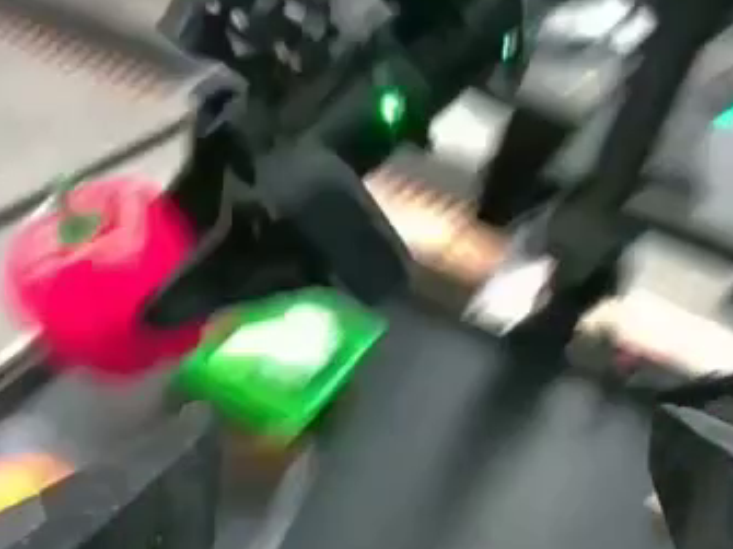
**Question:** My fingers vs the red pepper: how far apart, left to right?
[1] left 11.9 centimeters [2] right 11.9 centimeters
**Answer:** [1] left 11.9 centimeters

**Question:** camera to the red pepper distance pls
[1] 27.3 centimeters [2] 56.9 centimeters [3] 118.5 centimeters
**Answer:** [1] 27.3 centimeters

